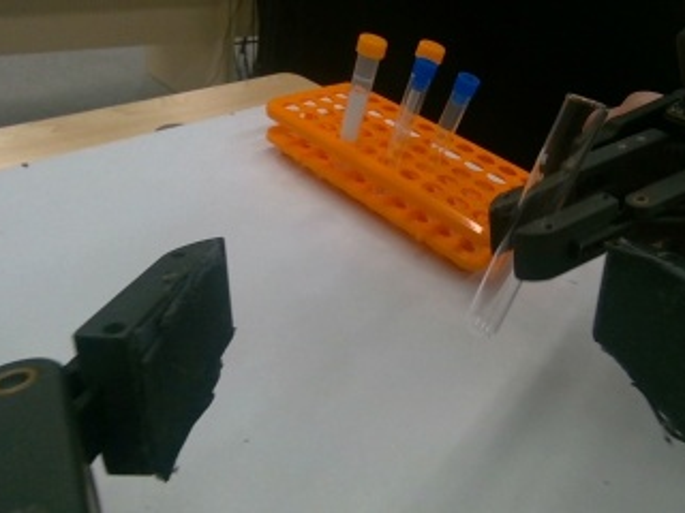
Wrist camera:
[INFO] est. distance the white table at (320, 351) to the orange rack at (394, 178): 151 mm
[INFO] depth margin the orange rack at (394, 178) over the white table at (320, 351): 81 mm
[INFO] depth to point (204, 383): 87 mm
[INFO] lens-to-point (191, 482) distance: 207 mm
[INFO] distance to point (223, 210) minus distance to point (544, 452): 114 mm
